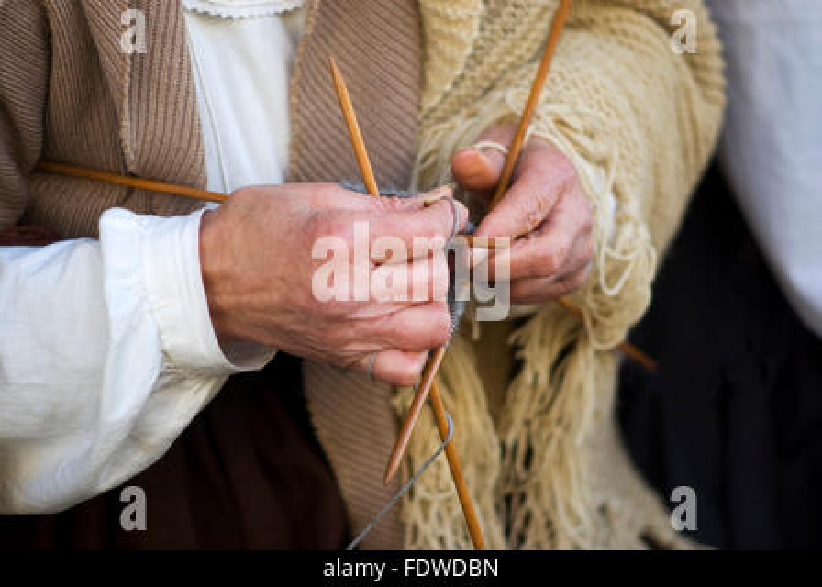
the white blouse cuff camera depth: 0.445 m
